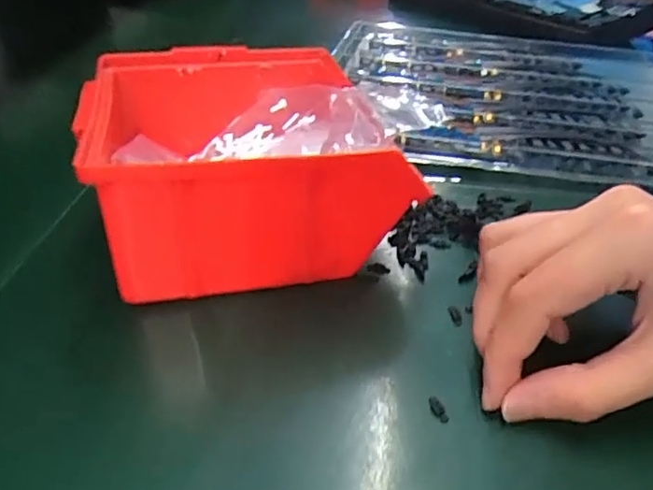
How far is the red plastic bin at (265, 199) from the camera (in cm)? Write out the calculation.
Edge pixels: (76, 174), (420, 174)
Physical span: about 16.1 cm
Apparent span = 420 - 76 = 344 px
Focal length: about 590 px
Depth = focal length * physical span / apparent span = 590 * 16.1 / 344 = 27.6 cm
